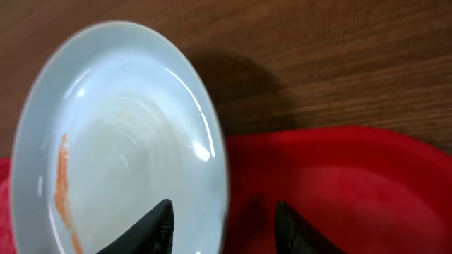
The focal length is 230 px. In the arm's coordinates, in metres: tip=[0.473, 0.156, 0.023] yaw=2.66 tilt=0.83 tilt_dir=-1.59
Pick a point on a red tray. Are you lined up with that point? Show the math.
Red tray: pixel (363, 178)
Where the gripper would land if it went straight down: (248, 207)
Gap right in the image ~ 0.054 m
Gap up in the image ~ 0.013 m
Image right, in the arm's axes = (cos(yaw), sin(yaw)) = (cos(2.66), sin(2.66)) = (-0.886, 0.463)
Image up, in the arm's axes = (-sin(yaw), cos(yaw)) = (-0.463, -0.886)
Move = gap right * image right + gap up * image up = 0.054 * (-0.886, 0.463) + 0.013 * (-0.463, -0.886) = (-0.054, 0.013) m
Goal = tip + move = (0.473, 0.156) + (-0.054, 0.013) = (0.419, 0.169) m
Distance to move = sqrt((-0.054)**2 + 0.013**2) = 0.056 m
Lined up (within 0.02 m)? 0.056 >= 0.02, so no
